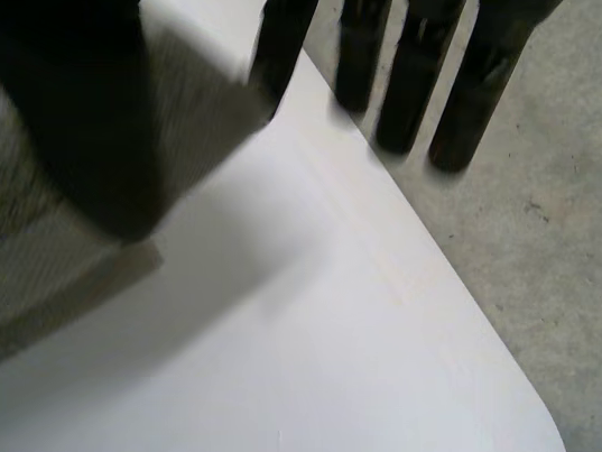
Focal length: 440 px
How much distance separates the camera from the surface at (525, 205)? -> 18.4 inches
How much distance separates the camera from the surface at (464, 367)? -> 16.3 inches
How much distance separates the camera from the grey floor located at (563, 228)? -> 18.0 inches
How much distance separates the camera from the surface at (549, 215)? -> 18.1 inches
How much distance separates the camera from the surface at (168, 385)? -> 8.8 inches
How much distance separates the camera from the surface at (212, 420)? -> 9.0 inches
